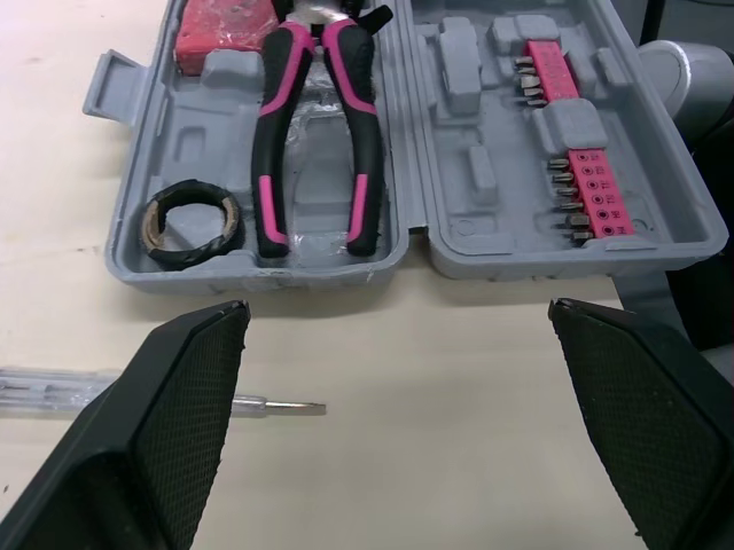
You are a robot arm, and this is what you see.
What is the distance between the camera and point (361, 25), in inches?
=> Somewhere near 8.2 in.
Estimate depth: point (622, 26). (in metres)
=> 0.238 m, roughly.
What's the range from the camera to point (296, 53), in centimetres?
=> Approximately 18.6 cm.
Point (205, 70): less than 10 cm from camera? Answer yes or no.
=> No.
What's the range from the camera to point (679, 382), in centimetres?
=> It's roughly 6.3 cm from the lens.
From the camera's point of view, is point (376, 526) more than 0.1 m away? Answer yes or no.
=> Yes.
